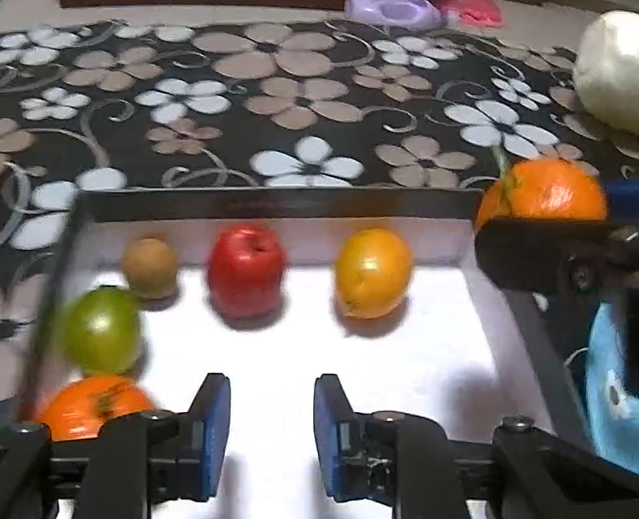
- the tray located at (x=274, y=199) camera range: 0.240 meters
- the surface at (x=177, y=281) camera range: 0.240 meters
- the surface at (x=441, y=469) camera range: 0.085 meters
